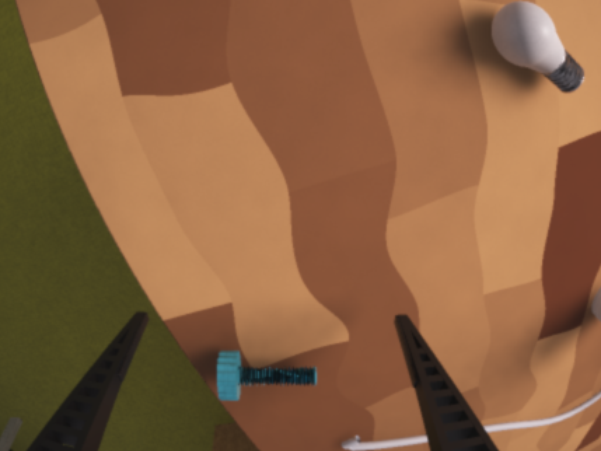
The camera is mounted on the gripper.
Of the bulb at pixel column 535, row 44 and the bolt at pixel column 248, row 376, is the latter farther from the camera? (Y/N)
Y
From the bolt at pixel column 248, row 376, how far is point column 343, row 143, in centimeters? Leave out the unit.
10.9
So how far away from us is point column 45, row 356 in this picture, in centimeters? Leave out the unit.
113.7
Work out which of point column 72, row 144 and point column 519, row 243 is closer to the camera.
point column 72, row 144
Is the distance from the camera to point column 154, row 151 greater than the distance to point column 30, row 123? (Y/N)
N
